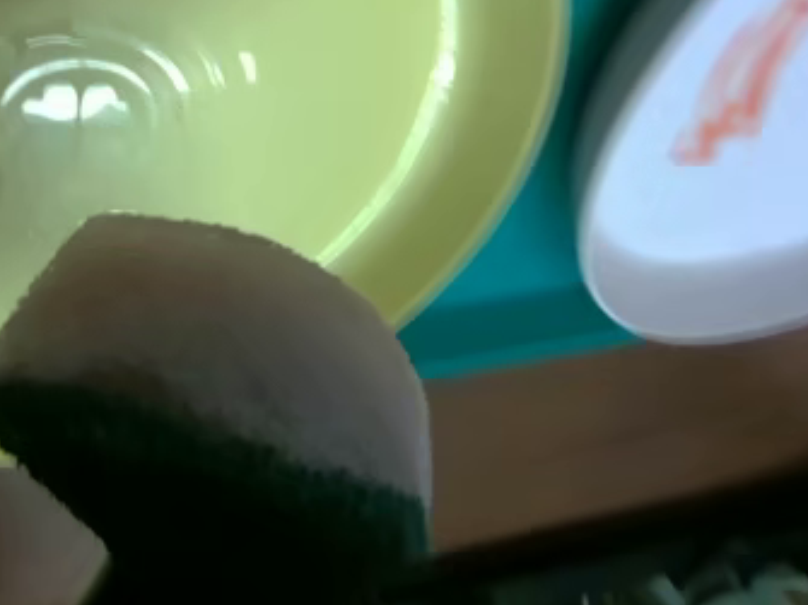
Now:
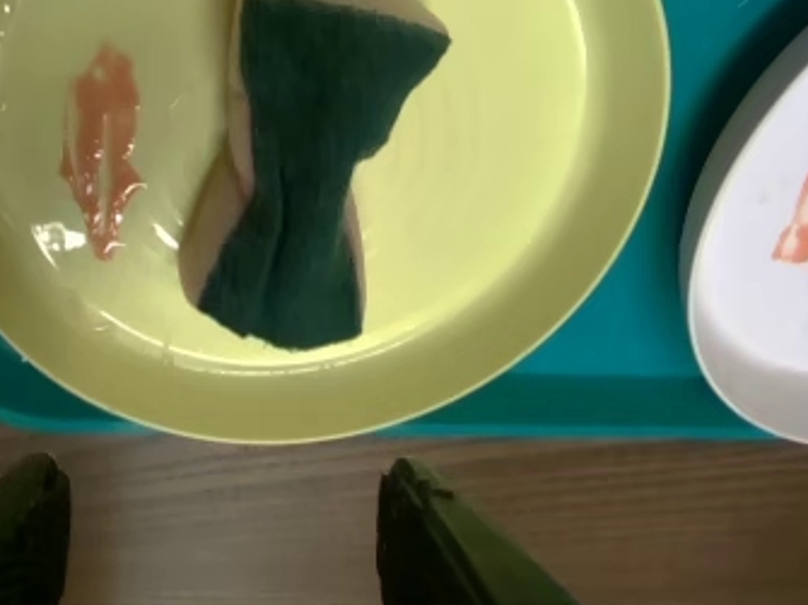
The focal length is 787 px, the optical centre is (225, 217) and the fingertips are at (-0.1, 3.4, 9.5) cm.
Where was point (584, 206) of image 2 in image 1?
[467, 134]
